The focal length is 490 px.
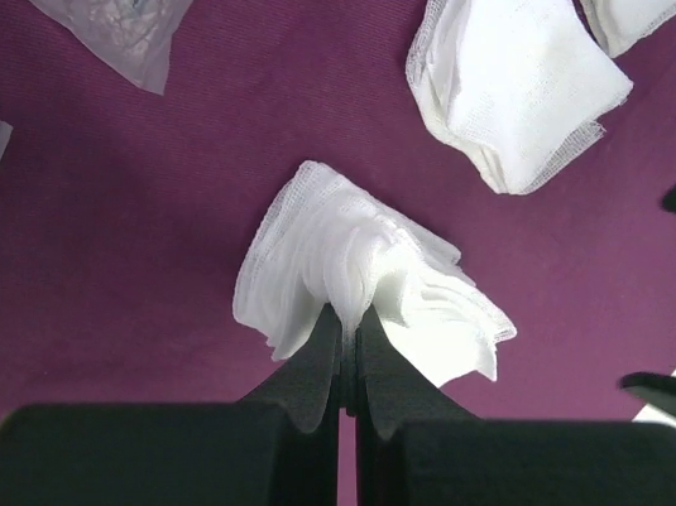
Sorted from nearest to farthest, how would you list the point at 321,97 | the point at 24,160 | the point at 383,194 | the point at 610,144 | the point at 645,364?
the point at 24,160 < the point at 321,97 < the point at 383,194 < the point at 610,144 < the point at 645,364

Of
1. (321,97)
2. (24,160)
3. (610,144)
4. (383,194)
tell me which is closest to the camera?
(24,160)

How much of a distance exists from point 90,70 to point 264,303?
69 millimetres

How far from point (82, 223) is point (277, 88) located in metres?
0.057

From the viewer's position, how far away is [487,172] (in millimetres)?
159

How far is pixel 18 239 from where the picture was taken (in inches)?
4.48

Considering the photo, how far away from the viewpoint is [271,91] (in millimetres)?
123

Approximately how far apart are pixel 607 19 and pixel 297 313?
0.433 ft

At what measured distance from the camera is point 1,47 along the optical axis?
0.098 metres

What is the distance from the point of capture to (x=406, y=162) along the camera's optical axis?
149mm

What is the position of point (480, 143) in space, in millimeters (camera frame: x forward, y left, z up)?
(144, -42, 32)

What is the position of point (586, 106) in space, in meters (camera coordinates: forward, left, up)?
(0.150, -0.078, 0.046)

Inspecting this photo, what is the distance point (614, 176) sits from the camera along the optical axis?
19.3cm

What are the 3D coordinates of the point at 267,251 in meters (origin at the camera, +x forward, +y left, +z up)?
(0.135, 0.019, 0.000)

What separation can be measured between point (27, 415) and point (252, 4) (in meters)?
0.104

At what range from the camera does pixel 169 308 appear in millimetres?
137

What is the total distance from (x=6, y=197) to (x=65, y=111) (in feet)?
0.076

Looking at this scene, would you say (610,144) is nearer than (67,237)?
No

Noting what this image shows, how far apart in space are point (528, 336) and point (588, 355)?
0.175 feet

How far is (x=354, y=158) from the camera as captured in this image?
141mm

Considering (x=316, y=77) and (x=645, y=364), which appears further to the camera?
(x=645, y=364)

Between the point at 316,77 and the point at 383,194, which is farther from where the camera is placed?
the point at 383,194

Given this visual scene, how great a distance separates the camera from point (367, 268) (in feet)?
0.412
